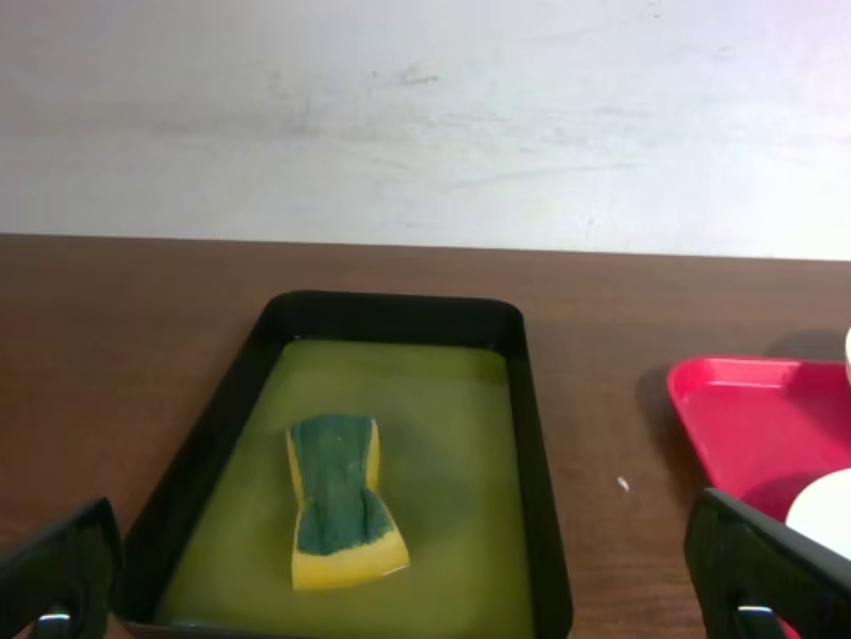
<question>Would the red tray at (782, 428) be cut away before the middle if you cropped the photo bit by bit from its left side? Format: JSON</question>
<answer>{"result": "no"}</answer>
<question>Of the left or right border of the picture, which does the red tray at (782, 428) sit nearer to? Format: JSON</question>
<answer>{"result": "right"}</answer>
